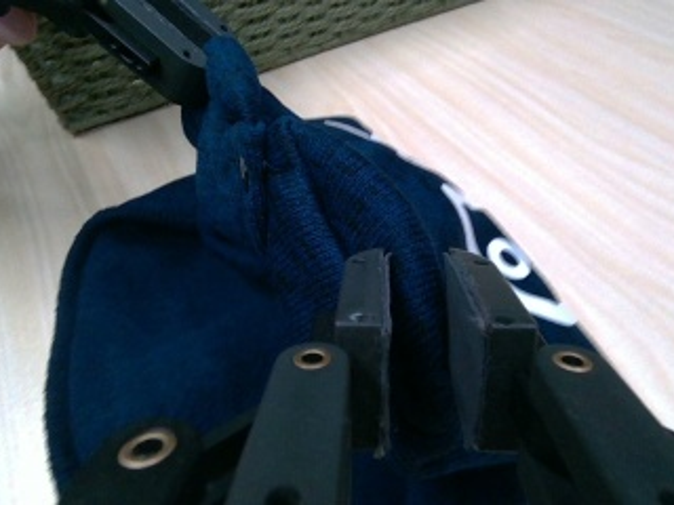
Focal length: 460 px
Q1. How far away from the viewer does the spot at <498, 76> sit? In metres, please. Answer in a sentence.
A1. The distance between the lens and the spot at <498, 76> is 0.328 metres.

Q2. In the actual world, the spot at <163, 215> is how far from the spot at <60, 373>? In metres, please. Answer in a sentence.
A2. The 3D distance between the spot at <163, 215> and the spot at <60, 373> comes to 0.083 metres.

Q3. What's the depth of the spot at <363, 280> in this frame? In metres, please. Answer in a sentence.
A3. The distance between the lens and the spot at <363, 280> is 0.090 metres.

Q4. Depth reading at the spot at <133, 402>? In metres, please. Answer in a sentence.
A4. The distance from the camera to the spot at <133, 402> is 0.185 metres.

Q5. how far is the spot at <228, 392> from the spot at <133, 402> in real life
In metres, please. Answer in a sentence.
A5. The segment joining the spot at <133, 402> and the spot at <228, 392> has a length of 0.037 metres.

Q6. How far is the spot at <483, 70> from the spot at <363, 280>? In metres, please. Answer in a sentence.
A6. In the real scene, the spot at <483, 70> and the spot at <363, 280> are separated by 0.302 metres, point to point.

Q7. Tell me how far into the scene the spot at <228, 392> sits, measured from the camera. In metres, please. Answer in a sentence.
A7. The camera is separated from the spot at <228, 392> by 0.185 metres.

